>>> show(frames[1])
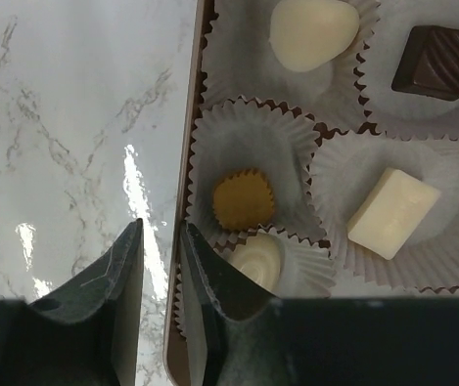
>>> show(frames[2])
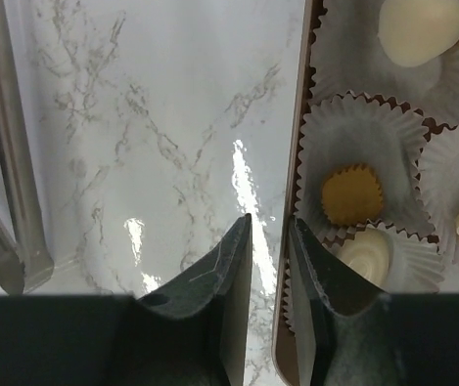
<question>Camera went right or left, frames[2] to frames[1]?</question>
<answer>right</answer>
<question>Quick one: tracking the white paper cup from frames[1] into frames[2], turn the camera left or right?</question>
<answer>right</answer>
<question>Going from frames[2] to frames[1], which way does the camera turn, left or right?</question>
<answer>right</answer>
